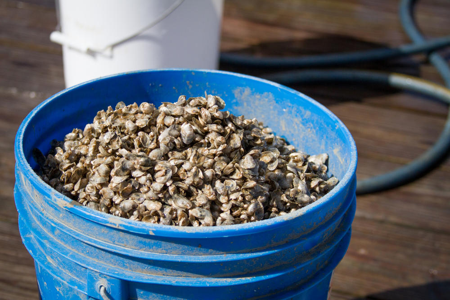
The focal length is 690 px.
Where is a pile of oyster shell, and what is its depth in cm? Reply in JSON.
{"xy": [182, 166], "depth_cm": 65.2}
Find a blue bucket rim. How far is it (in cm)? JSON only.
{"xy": [179, 230], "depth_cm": 55.8}
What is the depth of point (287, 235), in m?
0.590
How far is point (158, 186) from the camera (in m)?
0.635
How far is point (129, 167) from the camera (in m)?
0.653
